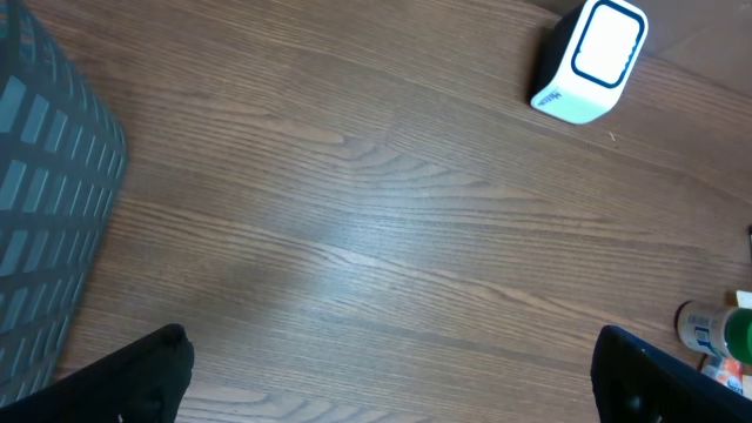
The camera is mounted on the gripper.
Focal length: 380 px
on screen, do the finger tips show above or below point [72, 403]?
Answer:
above
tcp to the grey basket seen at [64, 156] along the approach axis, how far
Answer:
15.5 centimetres
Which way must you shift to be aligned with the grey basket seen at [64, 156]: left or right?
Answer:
left
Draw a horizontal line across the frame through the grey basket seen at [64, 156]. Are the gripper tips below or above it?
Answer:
below
